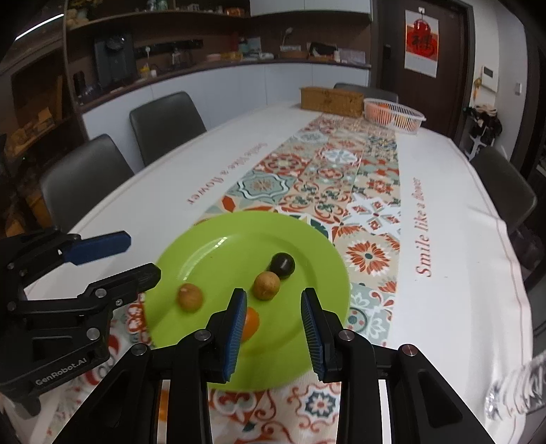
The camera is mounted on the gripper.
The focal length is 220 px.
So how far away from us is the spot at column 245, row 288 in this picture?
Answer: Roughly 22.2 cm.
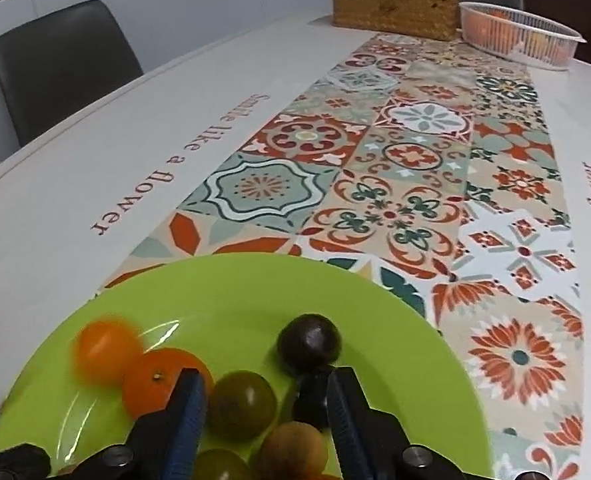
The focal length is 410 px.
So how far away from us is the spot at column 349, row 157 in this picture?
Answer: Roughly 34.5 cm.
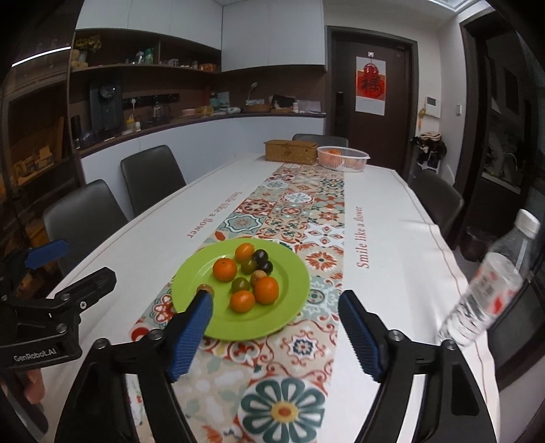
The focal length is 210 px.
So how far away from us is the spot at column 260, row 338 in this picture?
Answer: Roughly 25.2 cm.
